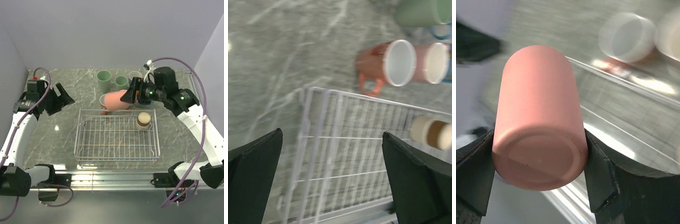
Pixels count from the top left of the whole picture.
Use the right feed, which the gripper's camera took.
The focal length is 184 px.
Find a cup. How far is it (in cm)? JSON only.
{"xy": [538, 116], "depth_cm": 10.7}
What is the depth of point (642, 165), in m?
0.077
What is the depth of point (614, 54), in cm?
34.3
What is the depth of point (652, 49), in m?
0.356
